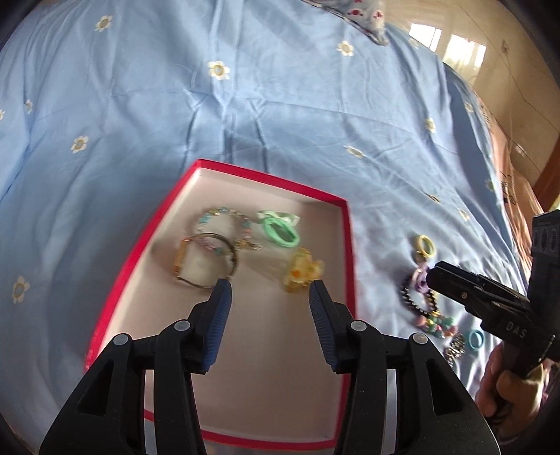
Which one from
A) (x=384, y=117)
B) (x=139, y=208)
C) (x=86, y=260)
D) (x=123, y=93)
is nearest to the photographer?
(x=86, y=260)

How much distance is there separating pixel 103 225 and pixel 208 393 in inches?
9.06

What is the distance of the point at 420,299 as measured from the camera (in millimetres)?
225

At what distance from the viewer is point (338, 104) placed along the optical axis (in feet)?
1.39

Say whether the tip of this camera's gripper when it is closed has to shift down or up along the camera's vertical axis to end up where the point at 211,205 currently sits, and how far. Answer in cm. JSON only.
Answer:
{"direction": "up", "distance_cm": 6.4}

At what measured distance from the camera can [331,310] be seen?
0.285ft

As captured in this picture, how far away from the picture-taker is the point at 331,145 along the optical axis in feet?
1.31

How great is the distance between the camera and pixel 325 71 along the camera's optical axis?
1.284 ft

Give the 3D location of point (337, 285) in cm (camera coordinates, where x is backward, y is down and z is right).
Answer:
(-22.1, 6.0, 7.3)

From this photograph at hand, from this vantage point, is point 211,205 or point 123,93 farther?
point 123,93

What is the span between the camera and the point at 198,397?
0.13 m

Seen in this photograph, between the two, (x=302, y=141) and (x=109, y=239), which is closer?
(x=109, y=239)

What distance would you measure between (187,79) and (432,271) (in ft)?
1.55

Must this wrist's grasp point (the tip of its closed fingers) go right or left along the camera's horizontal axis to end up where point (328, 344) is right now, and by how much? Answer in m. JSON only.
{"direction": "right", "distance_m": 0.024}

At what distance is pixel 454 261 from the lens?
277 millimetres

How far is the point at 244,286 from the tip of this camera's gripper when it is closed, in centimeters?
8.0

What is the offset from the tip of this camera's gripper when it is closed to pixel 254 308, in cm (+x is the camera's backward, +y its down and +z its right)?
(-6.2, 3.8, -1.4)

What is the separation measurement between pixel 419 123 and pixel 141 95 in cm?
69.8

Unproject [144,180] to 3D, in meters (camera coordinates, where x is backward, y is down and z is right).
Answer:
(-0.280, -0.075, -0.190)

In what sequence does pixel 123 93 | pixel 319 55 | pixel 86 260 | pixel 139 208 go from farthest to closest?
pixel 319 55 > pixel 123 93 > pixel 139 208 > pixel 86 260

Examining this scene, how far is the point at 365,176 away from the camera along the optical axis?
356 mm

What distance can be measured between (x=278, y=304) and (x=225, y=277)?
0.187ft

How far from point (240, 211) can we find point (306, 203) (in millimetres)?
93

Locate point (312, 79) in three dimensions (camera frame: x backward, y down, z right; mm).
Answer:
(-395, -341, 96)

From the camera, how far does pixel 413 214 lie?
311 millimetres

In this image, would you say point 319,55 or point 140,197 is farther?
point 319,55

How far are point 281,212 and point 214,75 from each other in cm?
30.5
